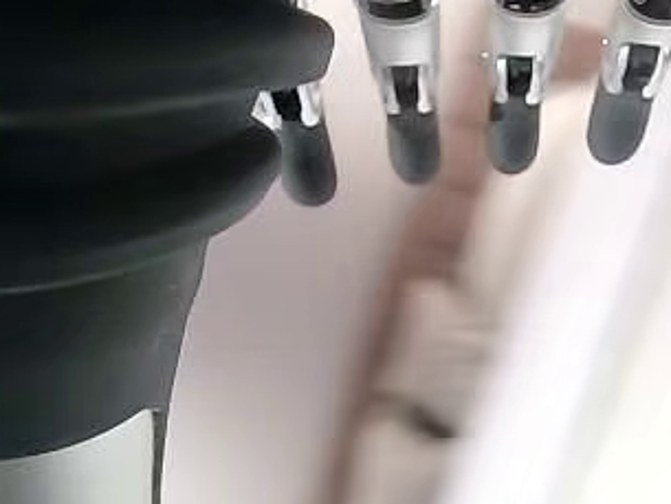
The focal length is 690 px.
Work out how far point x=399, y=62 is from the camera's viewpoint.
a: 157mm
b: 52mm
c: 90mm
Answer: a
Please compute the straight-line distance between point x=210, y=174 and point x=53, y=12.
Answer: 17mm
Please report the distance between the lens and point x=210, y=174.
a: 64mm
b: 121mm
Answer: a
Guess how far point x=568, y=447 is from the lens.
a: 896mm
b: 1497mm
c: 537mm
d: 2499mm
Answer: a
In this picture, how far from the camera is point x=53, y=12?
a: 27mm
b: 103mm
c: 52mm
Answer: c
